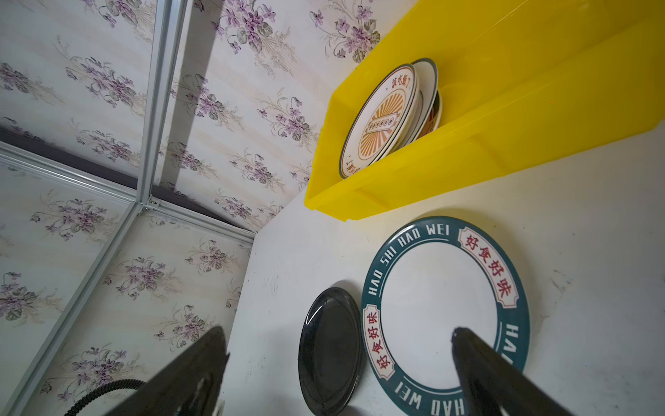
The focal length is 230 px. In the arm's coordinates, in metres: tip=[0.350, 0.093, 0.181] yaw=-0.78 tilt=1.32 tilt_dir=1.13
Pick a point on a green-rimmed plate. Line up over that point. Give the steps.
Green-rimmed plate: at (442, 282)
Spot straight below the gripper: (510, 370)
Offset right in the picture ≈ -0.033 m
Offset up in the picture ≈ 0.074 m
Picture right, in the arm's axes = (cos(yaw), sin(yaw)) = (cos(-0.78), sin(-0.78)) = (0.711, -0.703)
Picture up, in the arm's axes = (-sin(yaw), cos(yaw)) = (0.703, 0.711)
Move = offset right × picture right + offset up × picture up = -0.033 × (0.711, -0.703) + 0.074 × (0.703, 0.711) = (0.029, 0.076) m
Goal = tip + move = (0.350, 0.093) + (0.029, 0.076) = (0.379, 0.169) m
Length of the move = √(0.029² + 0.076²) = 0.081 m
Already lined up (within 0.02 m)? 0.081 ≥ 0.02, so no
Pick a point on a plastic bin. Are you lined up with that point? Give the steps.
Plastic bin: at (552, 71)
Spot straight below the gripper: (510, 370)
Offset right in the picture ≈ 0.117 m
Offset up in the picture ≈ 0.125 m
Picture right, in the arm's axes = (cos(yaw), sin(yaw)) = (cos(-0.78), sin(-0.78)) = (0.711, -0.703)
Picture up, in the arm's axes = (-sin(yaw), cos(yaw)) = (0.703, 0.711)
Move = offset right × picture right + offset up × picture up = 0.117 × (0.711, -0.703) + 0.125 × (0.703, 0.711) = (0.171, 0.007) m
Goal = tip + move = (0.350, 0.093) + (0.171, 0.007) = (0.521, 0.100) m
Length of the move = √(0.171² + 0.007²) = 0.171 m
Lined up (within 0.02 m)? 0.171 ≥ 0.02, so no
